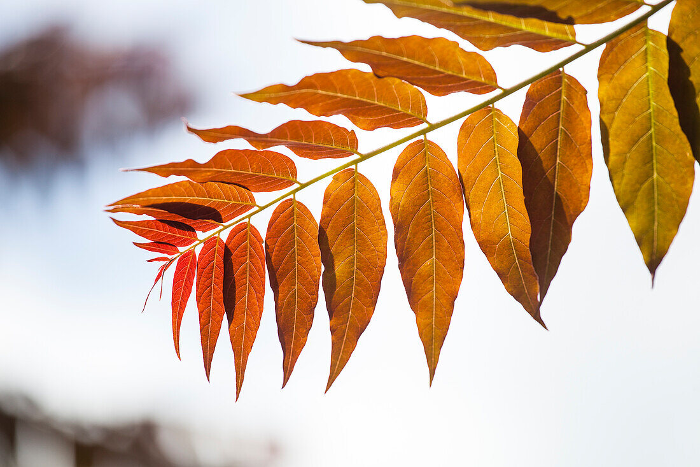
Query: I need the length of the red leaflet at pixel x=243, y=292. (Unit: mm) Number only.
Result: 71
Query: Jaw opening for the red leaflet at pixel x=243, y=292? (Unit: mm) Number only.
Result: 16
